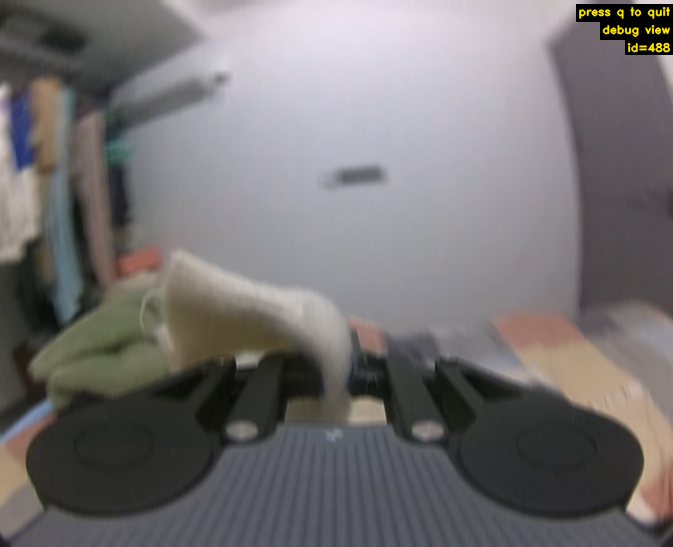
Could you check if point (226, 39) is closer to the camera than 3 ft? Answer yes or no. no
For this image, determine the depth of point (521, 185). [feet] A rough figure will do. 5
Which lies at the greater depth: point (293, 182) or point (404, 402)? point (293, 182)
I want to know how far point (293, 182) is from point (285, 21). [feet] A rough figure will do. 4
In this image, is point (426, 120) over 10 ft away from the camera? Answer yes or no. no
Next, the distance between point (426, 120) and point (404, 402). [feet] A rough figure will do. 6
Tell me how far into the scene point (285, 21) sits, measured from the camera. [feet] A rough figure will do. 5
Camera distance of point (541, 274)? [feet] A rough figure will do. 5
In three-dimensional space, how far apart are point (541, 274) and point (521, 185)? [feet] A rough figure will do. 2
